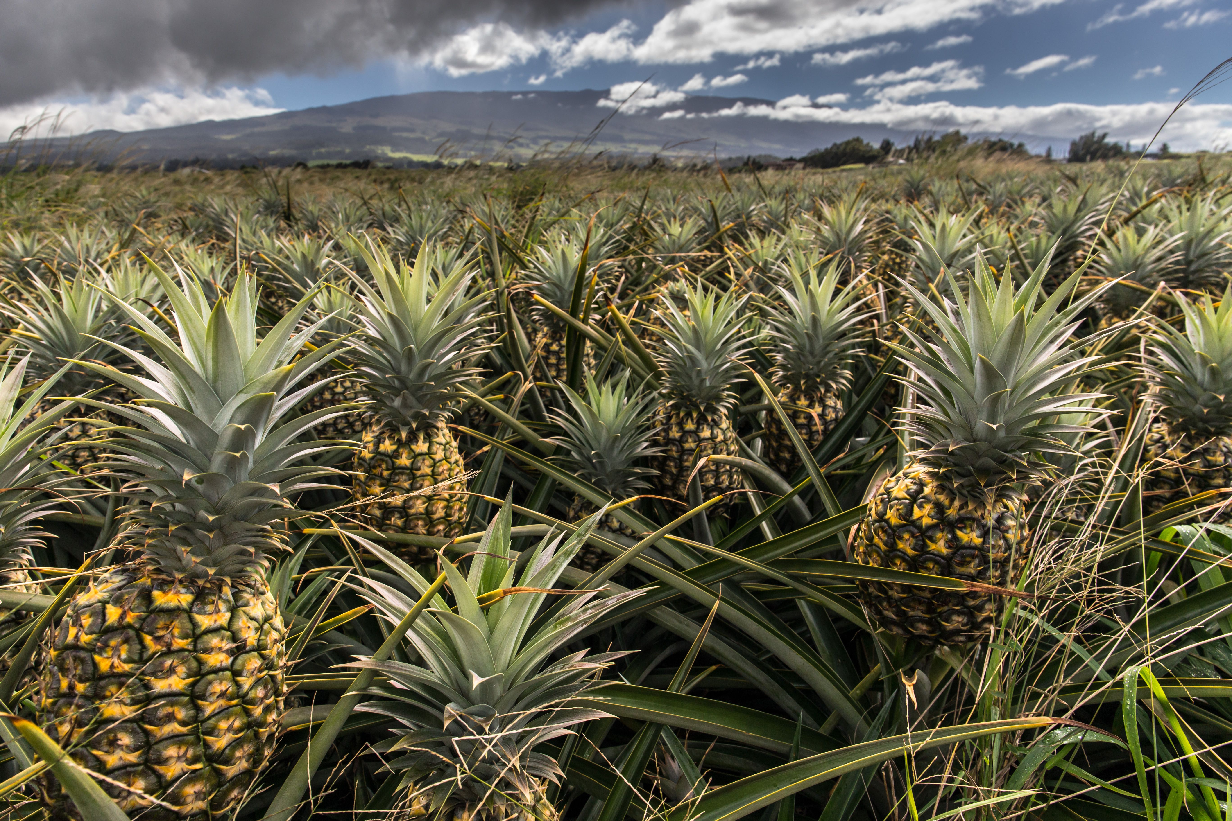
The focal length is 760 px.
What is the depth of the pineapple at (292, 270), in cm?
105.2
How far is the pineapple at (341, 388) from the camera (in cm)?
92.5
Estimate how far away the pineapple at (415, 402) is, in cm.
71.5
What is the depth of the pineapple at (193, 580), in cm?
48.5
